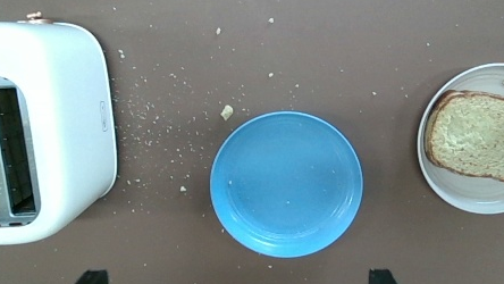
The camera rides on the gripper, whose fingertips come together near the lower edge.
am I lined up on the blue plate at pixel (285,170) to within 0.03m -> No.
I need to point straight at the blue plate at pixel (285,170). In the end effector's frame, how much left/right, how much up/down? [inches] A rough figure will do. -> Go 1in right and 2in down.
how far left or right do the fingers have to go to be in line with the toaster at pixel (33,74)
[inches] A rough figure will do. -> My estimate is 8in left.
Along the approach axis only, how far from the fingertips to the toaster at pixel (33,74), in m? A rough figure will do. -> 0.25m more.
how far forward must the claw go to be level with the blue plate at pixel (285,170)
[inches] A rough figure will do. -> Close to 16in.
